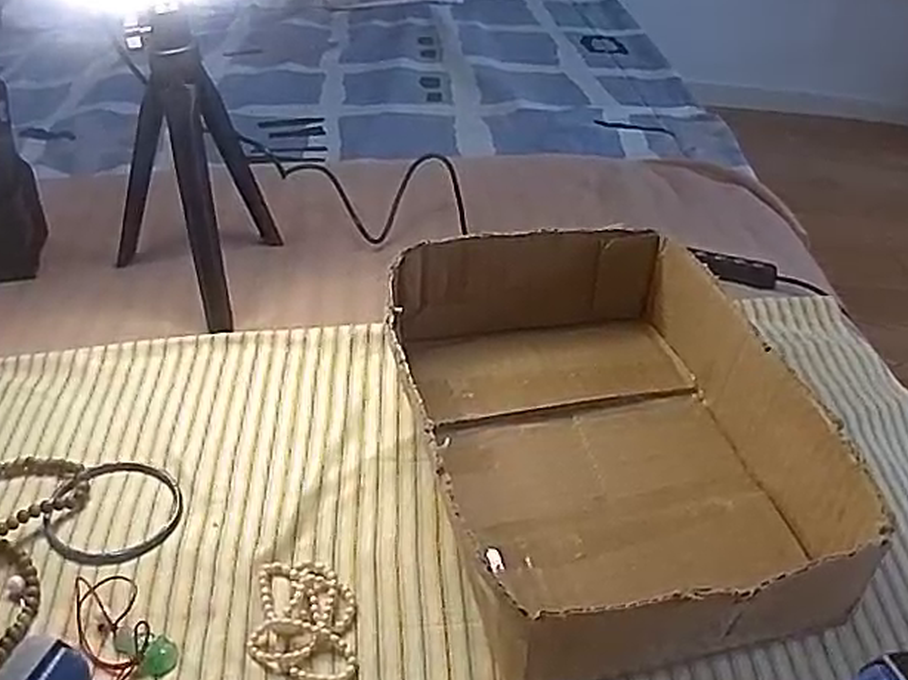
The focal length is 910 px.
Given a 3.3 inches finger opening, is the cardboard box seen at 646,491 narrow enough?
no
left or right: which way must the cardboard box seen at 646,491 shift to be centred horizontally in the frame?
left
